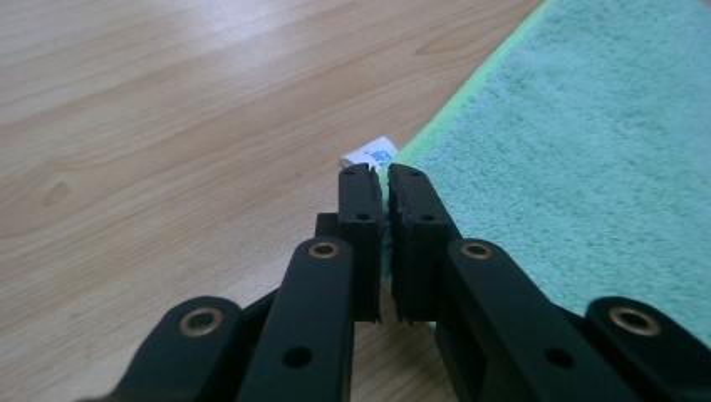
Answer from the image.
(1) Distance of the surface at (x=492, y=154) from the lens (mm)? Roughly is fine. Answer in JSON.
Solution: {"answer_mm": 138}
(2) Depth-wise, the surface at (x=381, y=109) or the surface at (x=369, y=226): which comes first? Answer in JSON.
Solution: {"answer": "surface at (x=369, y=226)"}
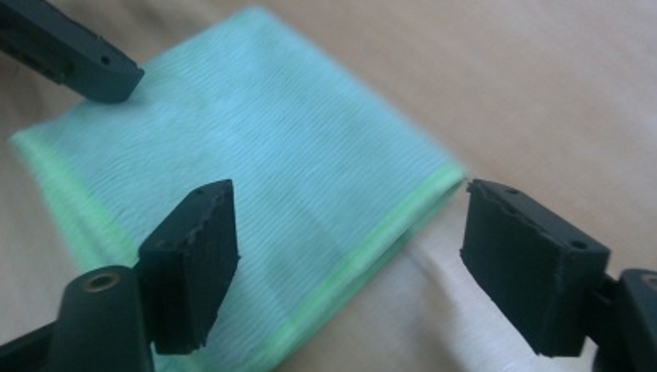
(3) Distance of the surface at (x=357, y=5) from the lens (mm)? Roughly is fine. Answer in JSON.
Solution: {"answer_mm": 196}
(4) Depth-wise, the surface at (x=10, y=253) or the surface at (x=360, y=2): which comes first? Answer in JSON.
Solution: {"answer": "surface at (x=10, y=253)"}
